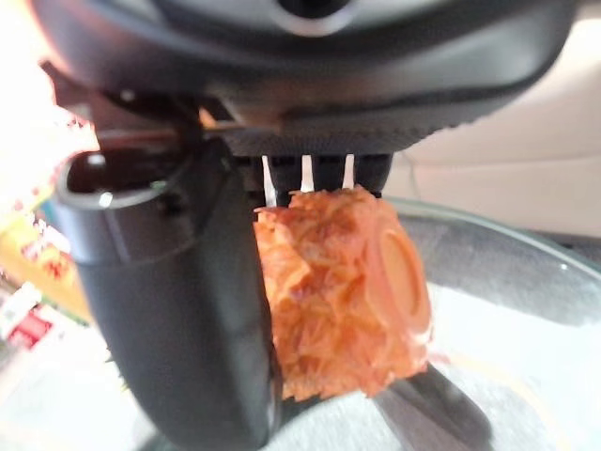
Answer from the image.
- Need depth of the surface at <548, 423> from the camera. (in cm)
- 13 cm.
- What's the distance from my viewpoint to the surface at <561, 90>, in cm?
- 34 cm.
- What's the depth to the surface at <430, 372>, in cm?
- 16 cm.
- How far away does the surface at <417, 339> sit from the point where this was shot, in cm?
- 9 cm.
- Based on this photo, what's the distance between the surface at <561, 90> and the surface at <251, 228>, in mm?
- 456 mm.
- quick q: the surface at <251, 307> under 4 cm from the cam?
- No.
